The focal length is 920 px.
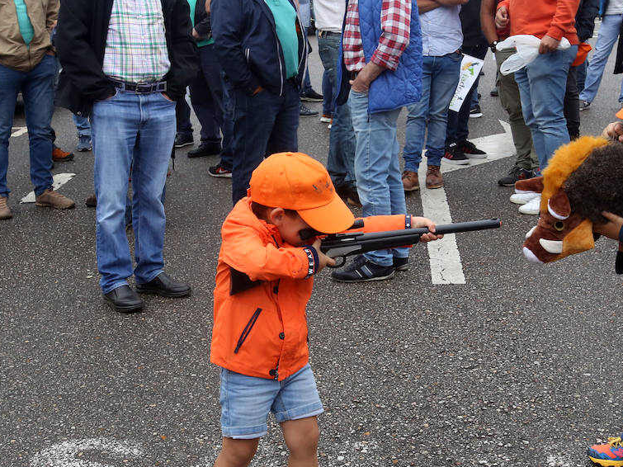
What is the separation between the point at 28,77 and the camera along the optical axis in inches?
298

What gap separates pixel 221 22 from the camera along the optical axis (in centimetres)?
594

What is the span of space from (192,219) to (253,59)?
1.82m

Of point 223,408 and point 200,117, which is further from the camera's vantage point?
point 200,117

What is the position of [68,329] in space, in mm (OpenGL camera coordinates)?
(-1362, -538, -5248)

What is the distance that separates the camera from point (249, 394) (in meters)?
3.02

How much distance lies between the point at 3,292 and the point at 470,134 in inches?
226

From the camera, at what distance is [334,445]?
3871 mm

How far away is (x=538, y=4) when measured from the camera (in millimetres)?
6739

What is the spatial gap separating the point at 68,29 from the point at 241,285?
298 centimetres

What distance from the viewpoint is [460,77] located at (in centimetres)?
802

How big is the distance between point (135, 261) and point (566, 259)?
2.92 meters

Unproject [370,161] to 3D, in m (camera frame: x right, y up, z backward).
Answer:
(0.38, 0.46, -5.91)

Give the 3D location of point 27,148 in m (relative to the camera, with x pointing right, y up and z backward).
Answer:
(-3.10, 0.93, -10.23)

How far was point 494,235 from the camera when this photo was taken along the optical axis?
6.67m

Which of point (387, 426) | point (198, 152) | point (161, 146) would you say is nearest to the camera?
point (387, 426)

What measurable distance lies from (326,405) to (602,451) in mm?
1241

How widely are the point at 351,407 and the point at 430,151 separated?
3972 mm

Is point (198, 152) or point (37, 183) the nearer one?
point (37, 183)

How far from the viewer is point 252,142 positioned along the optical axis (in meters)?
6.19

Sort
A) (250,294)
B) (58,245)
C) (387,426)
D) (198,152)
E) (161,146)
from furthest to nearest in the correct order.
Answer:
(198,152) > (58,245) > (161,146) > (387,426) > (250,294)

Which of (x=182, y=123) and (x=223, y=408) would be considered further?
(x=182, y=123)

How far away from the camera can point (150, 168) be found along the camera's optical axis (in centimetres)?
570
